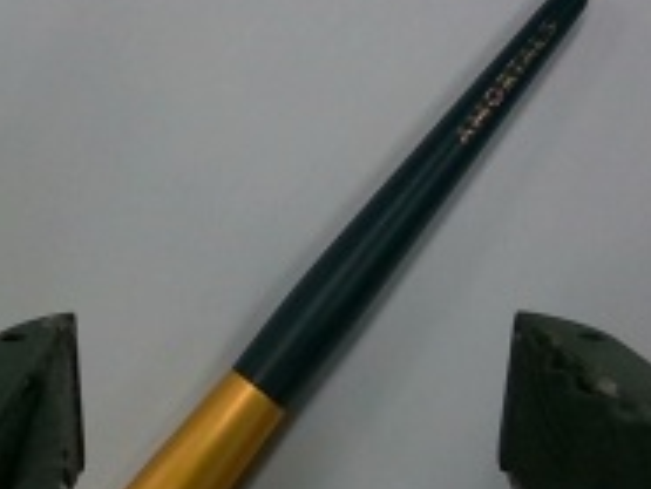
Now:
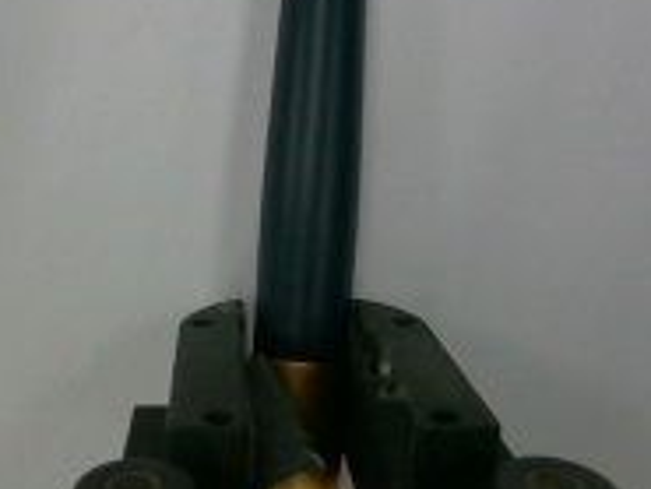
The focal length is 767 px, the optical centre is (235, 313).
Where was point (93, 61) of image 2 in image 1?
[193, 219]
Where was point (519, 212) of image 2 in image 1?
[487, 370]
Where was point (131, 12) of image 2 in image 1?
[226, 191]
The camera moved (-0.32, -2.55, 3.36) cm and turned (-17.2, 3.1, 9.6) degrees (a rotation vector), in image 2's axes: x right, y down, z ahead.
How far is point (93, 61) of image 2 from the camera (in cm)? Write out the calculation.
In image 1: (193, 219)
Lens distortion: small
With the camera's turn undone = (193, 219) rotated by (17.2, -3.1, -9.6) degrees = (109, -18)
Parallax in y = -18 - 61 = -79 px
Pixels from centre = -18 - 313 = -331 px
Depth = (focal length * move down - pixels from centre * move ahead) / parallax = (767 * (-2.55) - (-331) * 3.36) / (-79) = (-1955.85 - (-1112.16)) / (-79) = -843.69 / (-79) = 10.7 cm
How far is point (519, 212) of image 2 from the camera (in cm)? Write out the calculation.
In image 1: (487, 370)
Lens distortion: small
With the camera's turn undone = (487, 370) rotated by (17.2, -3.1, -9.6) degrees = (435, 98)
Parallax in y = 98 - 212 = -114 px
Pixels from centre = 98 - 313 = -215 px
Depth = (focal length * move down - pixels from centre * move ahead) / parallax = (767 * (-2.55) - (-215) * 3.36) / (-114) = (-1955.85 - (-722.4)) / (-114) = -1233.45 / (-114) = 10.8 cm
